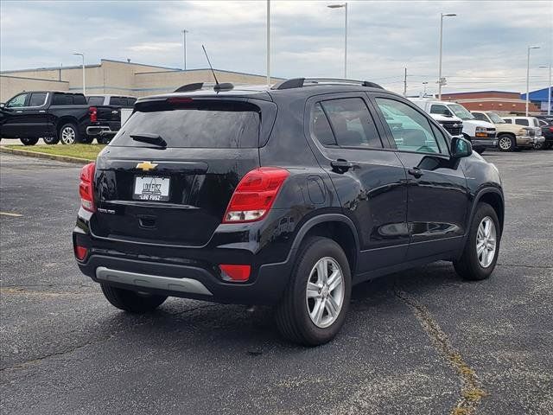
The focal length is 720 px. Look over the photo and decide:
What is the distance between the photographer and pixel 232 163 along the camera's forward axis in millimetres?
4441

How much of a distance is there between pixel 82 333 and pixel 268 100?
2.12 meters

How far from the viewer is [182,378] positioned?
423cm

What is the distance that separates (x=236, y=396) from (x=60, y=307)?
246 centimetres

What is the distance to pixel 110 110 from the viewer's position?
24844 mm

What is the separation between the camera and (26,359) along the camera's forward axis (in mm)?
4629

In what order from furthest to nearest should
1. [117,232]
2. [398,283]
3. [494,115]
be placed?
1. [494,115]
2. [398,283]
3. [117,232]

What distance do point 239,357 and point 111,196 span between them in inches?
54.6

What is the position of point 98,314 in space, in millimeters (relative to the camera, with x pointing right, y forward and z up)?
(-1401, 5633, -838)

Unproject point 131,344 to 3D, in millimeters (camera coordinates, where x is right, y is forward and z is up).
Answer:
(-988, 4898, -935)

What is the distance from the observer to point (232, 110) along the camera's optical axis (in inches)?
187

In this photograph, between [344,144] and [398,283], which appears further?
[398,283]

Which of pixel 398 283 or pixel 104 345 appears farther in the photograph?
pixel 398 283

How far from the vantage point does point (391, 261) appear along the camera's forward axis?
545 centimetres

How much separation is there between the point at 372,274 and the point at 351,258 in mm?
310

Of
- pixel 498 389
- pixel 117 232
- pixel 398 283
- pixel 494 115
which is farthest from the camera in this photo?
pixel 494 115

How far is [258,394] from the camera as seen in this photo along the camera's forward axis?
3.96 m

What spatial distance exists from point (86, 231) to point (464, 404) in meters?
2.75

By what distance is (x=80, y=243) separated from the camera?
5039 millimetres

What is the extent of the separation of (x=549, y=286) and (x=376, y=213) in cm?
214

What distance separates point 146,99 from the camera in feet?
17.2

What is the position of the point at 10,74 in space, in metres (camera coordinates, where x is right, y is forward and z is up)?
(-29.38, 79.31, 14.67)

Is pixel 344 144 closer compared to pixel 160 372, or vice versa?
pixel 160 372
